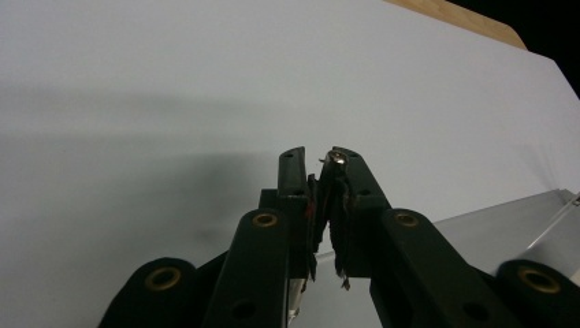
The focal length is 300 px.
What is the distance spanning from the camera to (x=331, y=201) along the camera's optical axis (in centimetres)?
9.0

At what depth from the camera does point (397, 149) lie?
7.67 inches

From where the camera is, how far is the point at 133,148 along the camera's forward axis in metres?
0.12

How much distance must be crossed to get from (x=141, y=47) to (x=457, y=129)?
23.3 centimetres

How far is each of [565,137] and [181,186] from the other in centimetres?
44.5

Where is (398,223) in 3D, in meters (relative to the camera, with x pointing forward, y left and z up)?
(0.070, -0.026, -0.014)

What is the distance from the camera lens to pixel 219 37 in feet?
0.53

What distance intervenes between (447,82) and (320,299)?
0.784 ft

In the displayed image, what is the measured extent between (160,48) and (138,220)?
8.4 cm

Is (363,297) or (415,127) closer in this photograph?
(363,297)

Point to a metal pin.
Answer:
[333, 157]

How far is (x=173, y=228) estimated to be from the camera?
4.43 inches

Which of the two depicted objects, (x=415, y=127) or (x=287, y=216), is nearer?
(x=287, y=216)

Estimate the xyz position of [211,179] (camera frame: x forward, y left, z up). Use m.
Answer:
(0.127, 0.034, -0.007)

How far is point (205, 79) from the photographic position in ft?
0.48

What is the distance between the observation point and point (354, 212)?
7.7 cm

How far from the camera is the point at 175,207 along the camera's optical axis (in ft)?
0.38

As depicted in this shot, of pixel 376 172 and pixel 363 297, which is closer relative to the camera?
pixel 363 297
